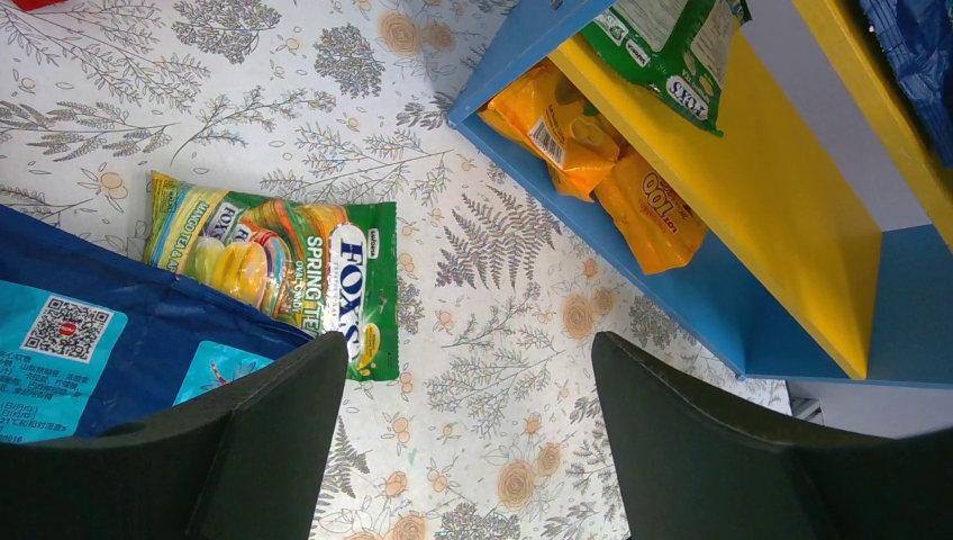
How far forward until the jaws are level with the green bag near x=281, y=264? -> 128 millimetres.
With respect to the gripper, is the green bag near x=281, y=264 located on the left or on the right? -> Left.
